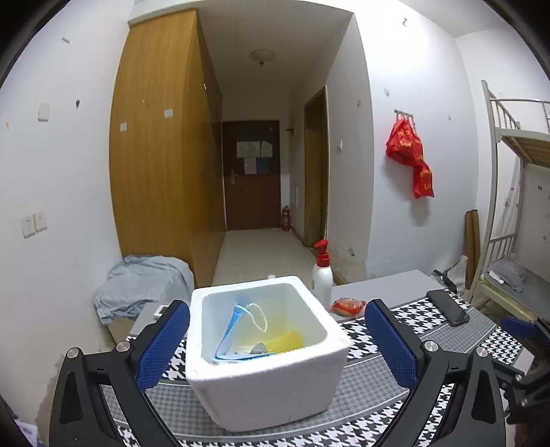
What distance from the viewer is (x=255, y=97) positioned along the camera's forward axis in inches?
129.52

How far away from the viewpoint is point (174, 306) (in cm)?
10.1

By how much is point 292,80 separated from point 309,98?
790 mm

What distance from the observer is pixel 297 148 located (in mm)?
3070

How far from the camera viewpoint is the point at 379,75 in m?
1.074

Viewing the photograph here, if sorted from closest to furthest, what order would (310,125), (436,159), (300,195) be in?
(436,159), (310,125), (300,195)

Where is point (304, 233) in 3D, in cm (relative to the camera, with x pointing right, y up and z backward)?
(41.1, 8.5, -313.2)

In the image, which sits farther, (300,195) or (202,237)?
(300,195)

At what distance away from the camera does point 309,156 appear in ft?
8.838

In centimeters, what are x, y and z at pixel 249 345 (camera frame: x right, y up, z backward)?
(-4.8, -18.3, -33.4)

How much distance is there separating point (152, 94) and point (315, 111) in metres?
2.037

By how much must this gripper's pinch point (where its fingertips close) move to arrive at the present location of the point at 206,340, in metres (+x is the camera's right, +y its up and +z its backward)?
(-0.085, -0.087, -0.095)

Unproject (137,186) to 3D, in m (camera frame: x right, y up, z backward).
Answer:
(-0.951, 0.361, -1.186)

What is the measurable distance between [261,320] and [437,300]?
50.5 cm

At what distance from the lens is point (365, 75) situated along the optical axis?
1.104m

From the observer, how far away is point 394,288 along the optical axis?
1.884 ft

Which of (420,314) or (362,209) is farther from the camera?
(362,209)

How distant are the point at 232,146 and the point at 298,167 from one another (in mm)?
1313

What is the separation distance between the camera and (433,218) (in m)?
1.496

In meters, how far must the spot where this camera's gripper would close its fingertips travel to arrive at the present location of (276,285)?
0.208

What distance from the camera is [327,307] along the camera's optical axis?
42.6 cm

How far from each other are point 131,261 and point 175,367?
1283 mm

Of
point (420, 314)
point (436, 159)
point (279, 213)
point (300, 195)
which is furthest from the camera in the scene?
point (279, 213)

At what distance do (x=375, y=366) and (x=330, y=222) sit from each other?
194.0 cm

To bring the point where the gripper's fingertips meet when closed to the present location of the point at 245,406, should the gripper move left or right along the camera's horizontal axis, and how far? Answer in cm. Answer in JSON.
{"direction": "left", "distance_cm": 3.5}

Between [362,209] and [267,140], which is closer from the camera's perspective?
[362,209]

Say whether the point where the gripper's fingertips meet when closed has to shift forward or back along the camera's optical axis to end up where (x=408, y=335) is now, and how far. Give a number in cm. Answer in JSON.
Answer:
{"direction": "back", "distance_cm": 5.7}
